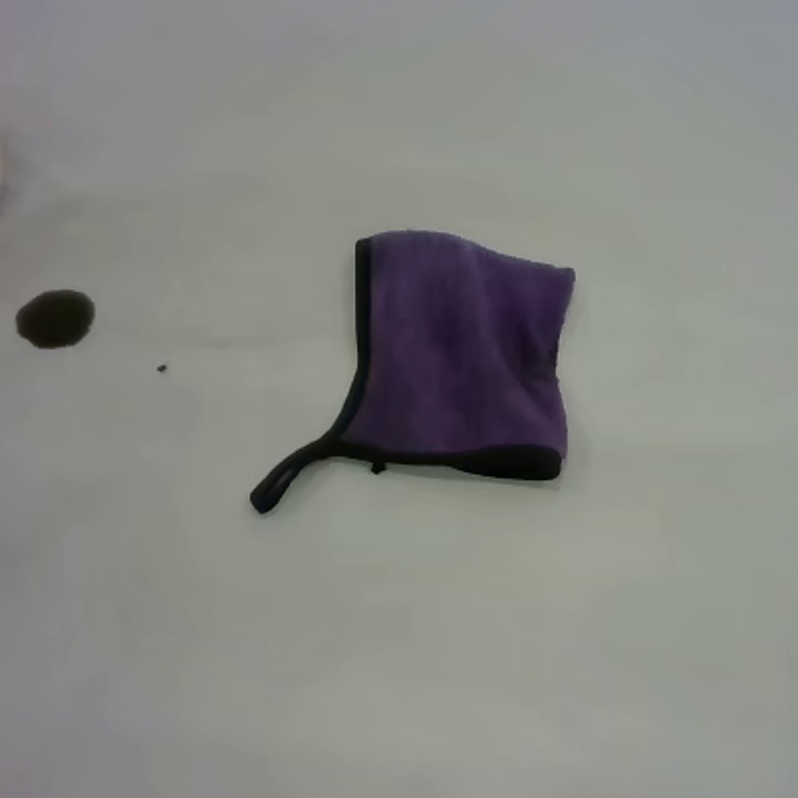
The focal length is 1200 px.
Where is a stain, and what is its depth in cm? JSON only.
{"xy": [58, 316], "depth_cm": 58.7}
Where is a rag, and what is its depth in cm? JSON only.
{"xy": [463, 356], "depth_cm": 56.9}
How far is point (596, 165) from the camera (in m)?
0.65
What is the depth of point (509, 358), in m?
0.57
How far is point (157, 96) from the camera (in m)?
0.67
